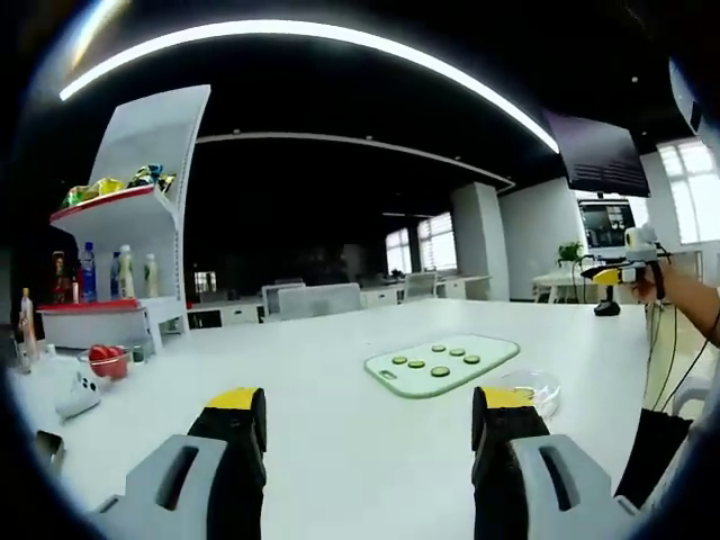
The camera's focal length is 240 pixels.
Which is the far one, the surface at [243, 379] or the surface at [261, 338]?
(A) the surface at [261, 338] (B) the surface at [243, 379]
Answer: (A) the surface at [261, 338]
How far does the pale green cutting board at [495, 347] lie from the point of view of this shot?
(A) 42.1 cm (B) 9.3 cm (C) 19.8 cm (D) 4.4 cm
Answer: (A) 42.1 cm
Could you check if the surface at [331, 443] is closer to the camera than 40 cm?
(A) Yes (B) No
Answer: (A) Yes
